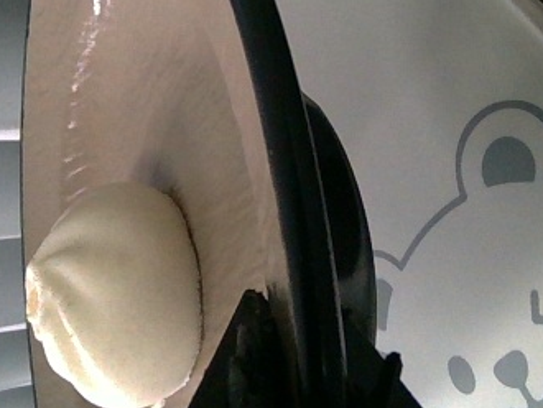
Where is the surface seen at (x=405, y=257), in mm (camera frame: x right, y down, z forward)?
(41, 16, 210)

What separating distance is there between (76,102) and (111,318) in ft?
0.328

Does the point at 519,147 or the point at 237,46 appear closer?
the point at 237,46

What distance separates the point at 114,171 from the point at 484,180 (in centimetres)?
11.4

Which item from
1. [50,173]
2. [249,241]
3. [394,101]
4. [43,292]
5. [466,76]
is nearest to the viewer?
[249,241]

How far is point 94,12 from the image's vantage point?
0.193 meters

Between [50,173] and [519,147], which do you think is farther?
[50,173]

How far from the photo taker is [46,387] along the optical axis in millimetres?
243

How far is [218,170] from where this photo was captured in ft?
0.478

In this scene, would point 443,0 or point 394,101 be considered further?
point 394,101

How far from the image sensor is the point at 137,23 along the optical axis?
17.1cm

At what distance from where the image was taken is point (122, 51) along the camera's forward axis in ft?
0.611

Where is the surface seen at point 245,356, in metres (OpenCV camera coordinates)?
(-0.003, 0.018, 0.081)

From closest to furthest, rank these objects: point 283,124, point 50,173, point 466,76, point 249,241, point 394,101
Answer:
point 283,124, point 249,241, point 466,76, point 394,101, point 50,173

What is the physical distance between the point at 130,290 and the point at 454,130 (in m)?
0.100

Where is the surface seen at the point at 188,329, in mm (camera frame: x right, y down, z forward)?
(-20, 31, 161)

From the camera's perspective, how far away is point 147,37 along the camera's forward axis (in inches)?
6.61

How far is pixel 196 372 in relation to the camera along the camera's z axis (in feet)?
0.543

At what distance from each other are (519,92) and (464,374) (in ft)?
0.260

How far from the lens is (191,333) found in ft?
0.530

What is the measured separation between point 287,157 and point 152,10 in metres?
0.101

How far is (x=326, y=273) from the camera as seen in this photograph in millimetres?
74
